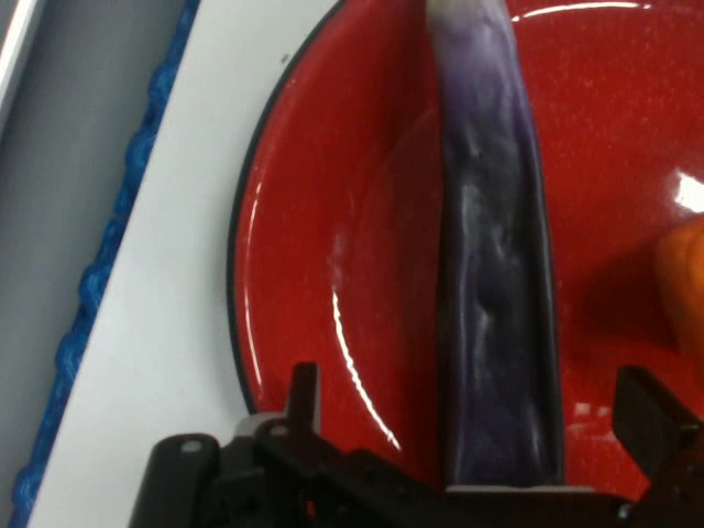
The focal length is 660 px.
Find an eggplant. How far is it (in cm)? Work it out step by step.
Position in the image: (497, 343)
Endpoints: (441, 244), (549, 239)
Size in the image = √((549 - 441)² + (244 - 239)²) = 108 px
Real size ≈ 3.4 cm
Distance from the camera = focal length · real size / size in the image = 660 · 3.4 / 108 = 20.8 cm
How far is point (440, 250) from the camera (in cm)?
22.0
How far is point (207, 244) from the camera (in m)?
0.253
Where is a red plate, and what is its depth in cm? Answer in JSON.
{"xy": [333, 253], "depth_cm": 23.8}
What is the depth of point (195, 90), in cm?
25.9
